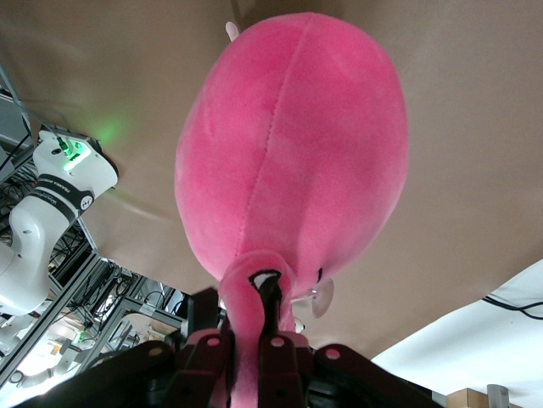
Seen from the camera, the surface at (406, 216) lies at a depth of 63.8 cm.
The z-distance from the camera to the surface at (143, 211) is 99.4 cm.
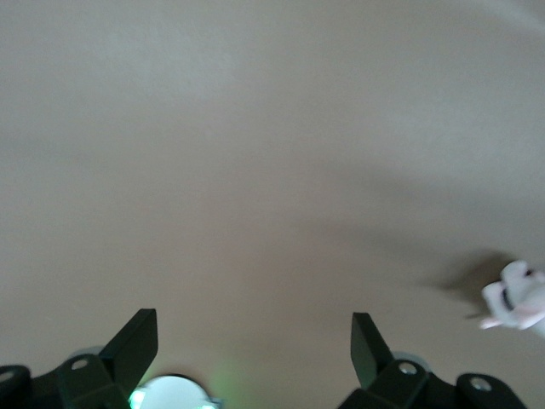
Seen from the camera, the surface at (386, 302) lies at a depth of 63.4 cm.
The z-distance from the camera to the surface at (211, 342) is 66.5 cm.
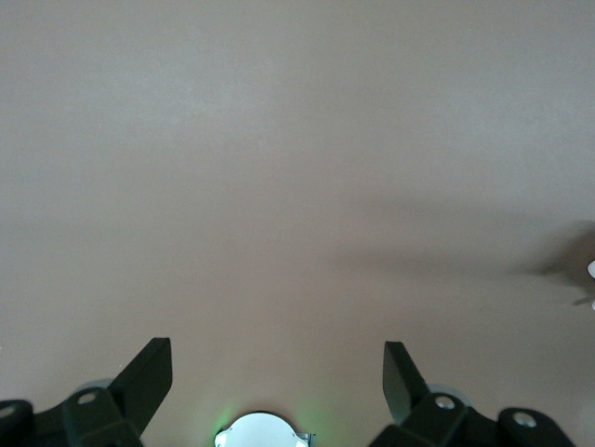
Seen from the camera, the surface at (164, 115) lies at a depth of 57.6 cm.
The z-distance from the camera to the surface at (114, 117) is 58.0 cm.
